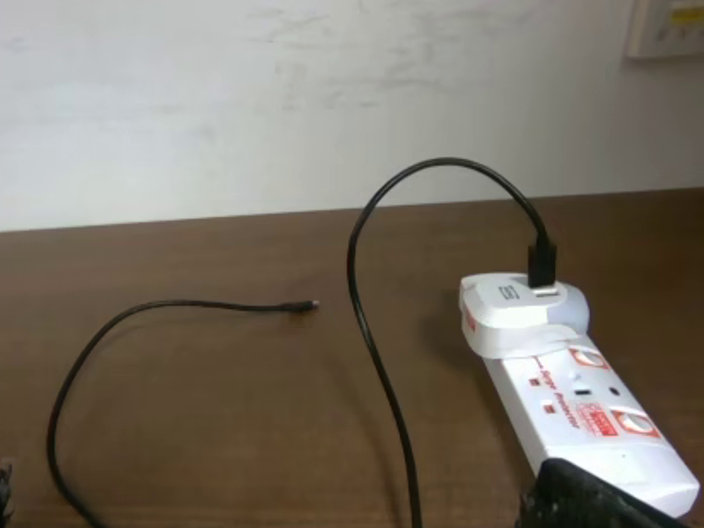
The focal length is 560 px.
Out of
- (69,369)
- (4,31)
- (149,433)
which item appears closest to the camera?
(149,433)

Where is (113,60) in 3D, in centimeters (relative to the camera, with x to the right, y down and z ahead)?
(-23.8, -20.4, 53.0)

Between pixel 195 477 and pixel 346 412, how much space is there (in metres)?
0.100

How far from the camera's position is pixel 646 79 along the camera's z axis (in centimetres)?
59.4

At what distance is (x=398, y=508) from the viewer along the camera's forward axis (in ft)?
0.941

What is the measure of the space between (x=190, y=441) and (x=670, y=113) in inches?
22.33

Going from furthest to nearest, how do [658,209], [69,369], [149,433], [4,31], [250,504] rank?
[658,209], [4,31], [69,369], [149,433], [250,504]

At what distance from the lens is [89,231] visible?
0.590m

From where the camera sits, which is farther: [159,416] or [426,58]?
[426,58]

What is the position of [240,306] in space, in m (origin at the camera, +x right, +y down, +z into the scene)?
(-0.094, 0.035, 0.452)

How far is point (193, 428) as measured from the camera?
332 millimetres

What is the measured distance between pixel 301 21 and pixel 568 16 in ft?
0.821

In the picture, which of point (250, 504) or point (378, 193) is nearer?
point (250, 504)

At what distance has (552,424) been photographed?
1.004 ft

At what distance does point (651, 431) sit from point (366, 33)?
0.416 meters

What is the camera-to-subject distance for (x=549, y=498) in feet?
0.310

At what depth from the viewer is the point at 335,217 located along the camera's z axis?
1.991ft

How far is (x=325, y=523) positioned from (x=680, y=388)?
238 millimetres

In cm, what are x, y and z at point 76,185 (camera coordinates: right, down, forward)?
(-30.7, -8.8, 58.2)

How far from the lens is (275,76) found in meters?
0.556

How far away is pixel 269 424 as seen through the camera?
33.7 centimetres

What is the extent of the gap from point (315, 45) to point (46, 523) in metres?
0.465

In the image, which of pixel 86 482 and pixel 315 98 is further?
pixel 315 98
